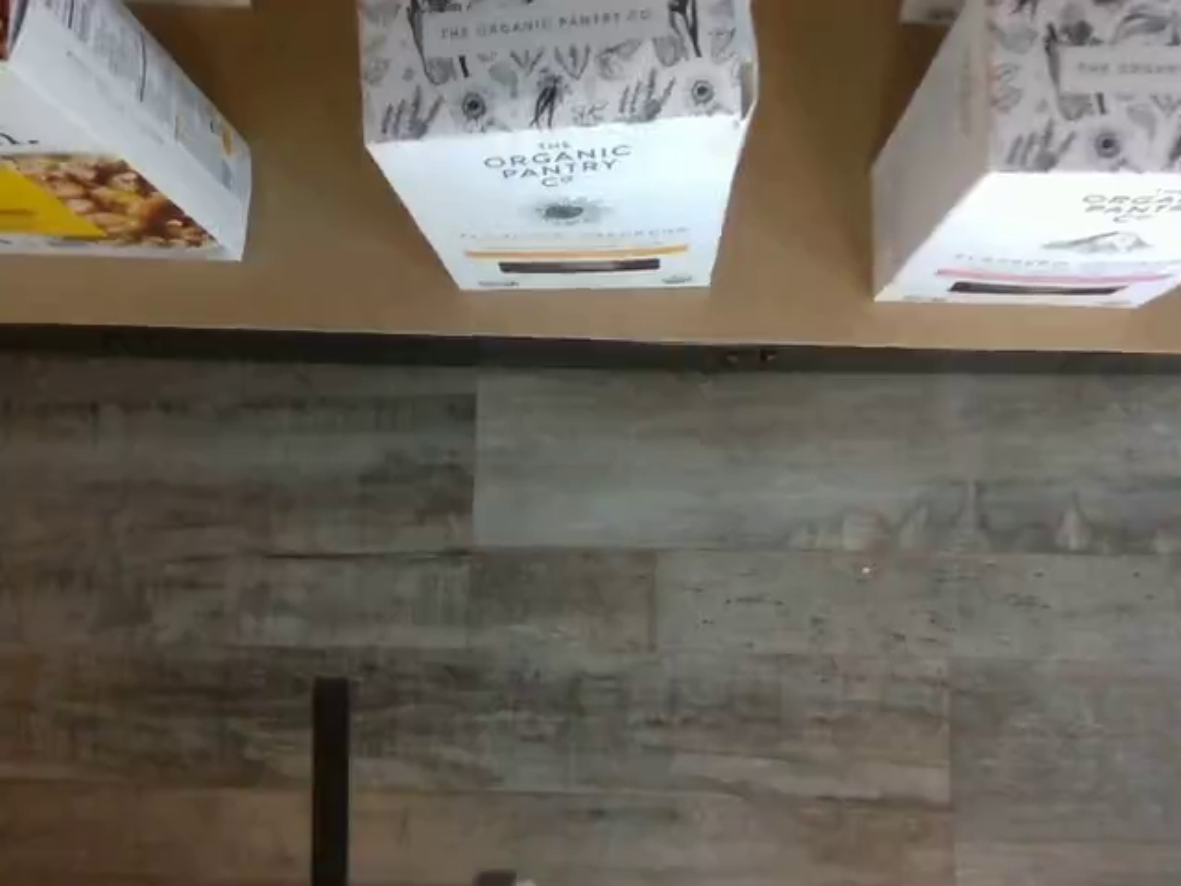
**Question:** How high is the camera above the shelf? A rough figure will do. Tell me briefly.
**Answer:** The camera is at 519 mm.

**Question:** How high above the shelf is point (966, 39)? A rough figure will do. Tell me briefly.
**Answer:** Its height is 162 mm.

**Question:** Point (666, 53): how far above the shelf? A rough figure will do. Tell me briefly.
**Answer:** Its height is 189 mm.

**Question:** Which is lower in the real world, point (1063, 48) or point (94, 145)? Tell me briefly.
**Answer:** Point (94, 145) is lower.

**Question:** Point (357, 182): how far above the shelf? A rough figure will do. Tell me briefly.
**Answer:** Its height is 0 mm.

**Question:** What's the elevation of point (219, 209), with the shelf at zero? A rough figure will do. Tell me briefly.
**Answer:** It's 40 mm up.

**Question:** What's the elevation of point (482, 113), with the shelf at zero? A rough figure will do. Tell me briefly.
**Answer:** It's 185 mm up.

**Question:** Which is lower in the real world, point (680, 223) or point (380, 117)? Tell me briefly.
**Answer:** It's point (680, 223).

